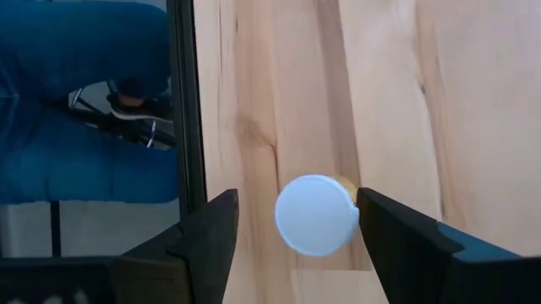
Hey, is the white cap within 4 cm of your fingertips right now?
=> yes
